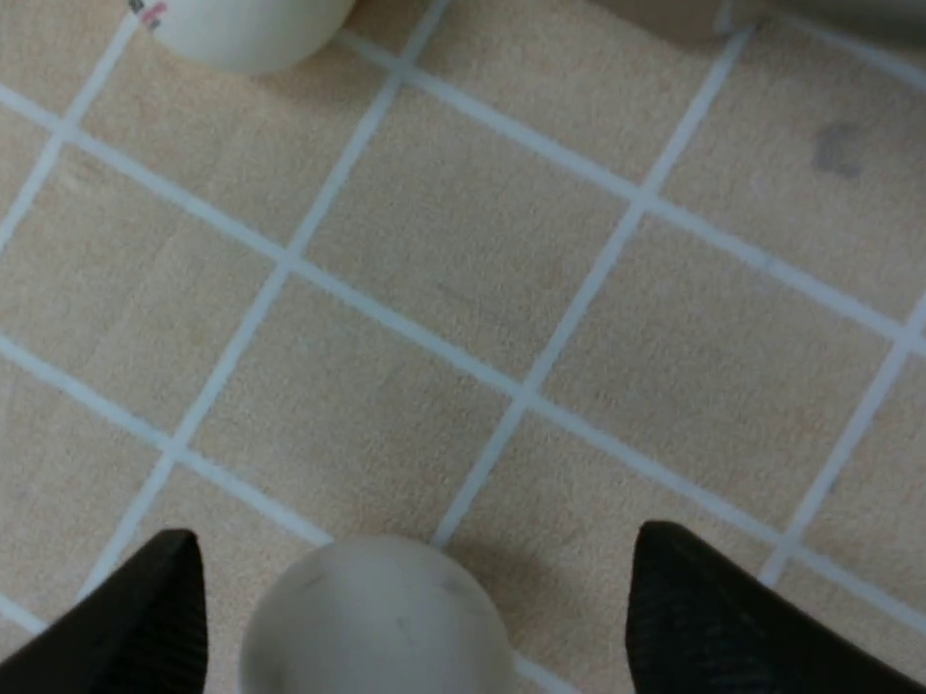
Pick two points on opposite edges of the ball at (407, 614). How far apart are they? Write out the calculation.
Physical size: about 3.5 cm
Edges: (253, 614), (499, 614)
Apparent size = 499 - 253 = 246 px
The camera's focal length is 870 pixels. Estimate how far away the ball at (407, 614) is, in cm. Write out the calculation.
Depth = focal length * physical size / apparent size = 870 * 3.5 / 246 = 12.4 cm
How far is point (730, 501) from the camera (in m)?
0.15
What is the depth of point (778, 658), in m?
0.08
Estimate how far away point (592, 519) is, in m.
0.15
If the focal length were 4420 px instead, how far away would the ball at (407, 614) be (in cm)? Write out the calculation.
Depth = focal length * physical size / apparent size = 4420 * 3.5 / 246 = 62.9 cm
